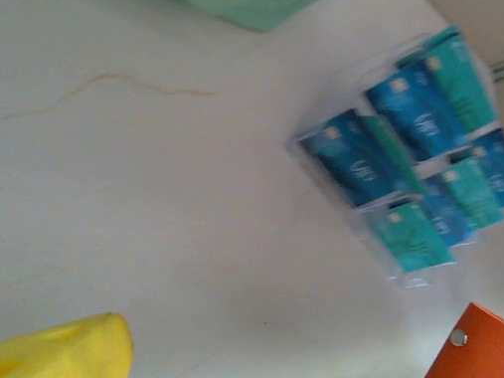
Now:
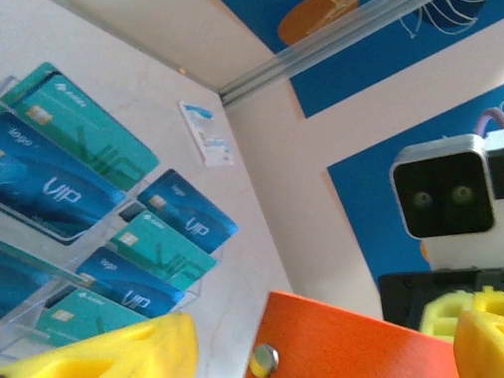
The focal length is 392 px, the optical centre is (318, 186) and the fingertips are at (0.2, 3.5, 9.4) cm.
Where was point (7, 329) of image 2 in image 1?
[359, 214]
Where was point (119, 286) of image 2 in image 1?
[435, 211]
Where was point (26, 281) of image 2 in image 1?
[388, 183]
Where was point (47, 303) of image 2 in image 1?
[390, 205]
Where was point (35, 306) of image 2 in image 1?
[382, 204]
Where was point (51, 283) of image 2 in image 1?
[398, 191]
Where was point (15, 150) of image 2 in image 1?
[414, 88]
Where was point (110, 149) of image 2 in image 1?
[465, 100]
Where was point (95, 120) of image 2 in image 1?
[464, 75]
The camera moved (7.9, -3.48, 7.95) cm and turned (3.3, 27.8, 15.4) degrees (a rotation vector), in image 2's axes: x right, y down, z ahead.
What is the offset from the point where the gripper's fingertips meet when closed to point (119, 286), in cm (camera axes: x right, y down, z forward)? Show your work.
Match in image 1: (435, 211)
Lens distortion: small
With the camera's turn undone = (435, 211) rotated by (-3.3, -27.8, -15.4) degrees = (248, 227)
Shift in x = 248 - 119 = 129 px
Pixels from centre = 248 - 318 = -70 px
Depth = (focal length × move right - pixels from centre × move ahead) / shift = (392 × 7.9 - (-70) × 7.95) / 129 = (3096.8 - (-556.5)) / 129 = 3653.3 / 129 = 28.3 cm
Right of the camera ≈ -14.5 cm
Down from the camera ≈ 7.4 cm
Offset = (right, down, depth) - fingertips = (-14.5, 7.4, 28.3) - (0.2, 3.5, 9.4) = (-14.7, 3.9, 18.9) cm
Between the fingers? no
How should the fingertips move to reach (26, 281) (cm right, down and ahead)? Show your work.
Match in image 1: (388, 183)
Lens distortion: small
With the camera's turn undone = (388, 183) rotated by (-3.3, -27.8, -15.4) degrees = (195, 213)
Shift in x = 195 - 26 = 169 px
Pixels from centre = 195 - 318 = -123 px
Depth = (focal length × move right - pixels from centre × move ahead) / shift = (392 × 7.9 - (-123) × 7.95) / 169 = (3096.8 - (-977.85)) / 169 = 4074.65 / 169 = 24.1 cm
Right of the camera ≈ -18.2 cm
Down from the camera ≈ 5.9 cm
Offset = (right, down, depth) - fingertips = (-18.2, 5.9, 24.1) - (0.2, 3.5, 9.4) = (-18.4, 2.4, 14.7) cm
Between the fingers? no
